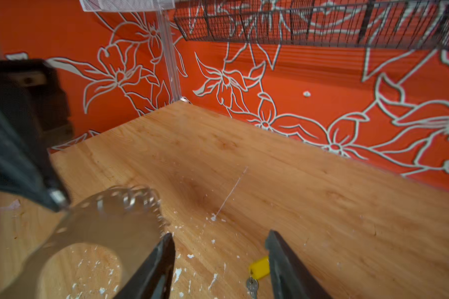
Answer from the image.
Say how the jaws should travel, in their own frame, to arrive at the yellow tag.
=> right 63 millimeters; down 201 millimeters; forward 93 millimeters
